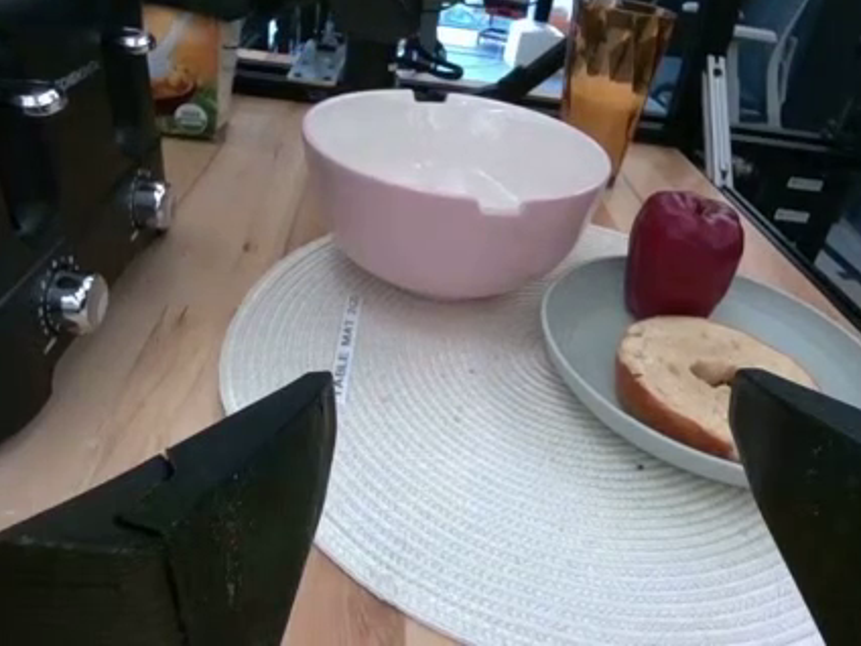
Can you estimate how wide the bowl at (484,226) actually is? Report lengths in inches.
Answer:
About 5.9 inches.
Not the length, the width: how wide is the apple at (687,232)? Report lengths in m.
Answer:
About 0.063 metres.
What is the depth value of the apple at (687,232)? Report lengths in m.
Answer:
About 0.368 metres.
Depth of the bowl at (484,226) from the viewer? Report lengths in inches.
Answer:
About 13.1 inches.
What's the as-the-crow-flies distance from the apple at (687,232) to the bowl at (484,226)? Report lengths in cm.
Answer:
About 12.0 centimetres.
